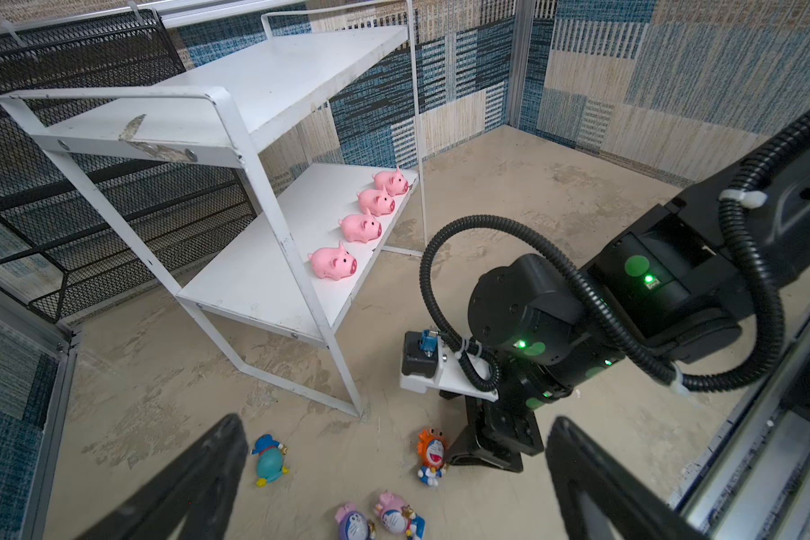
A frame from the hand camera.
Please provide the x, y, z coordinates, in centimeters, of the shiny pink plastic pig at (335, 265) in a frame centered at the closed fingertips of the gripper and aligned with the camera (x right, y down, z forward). (-6.6, -4.7, 21.5)
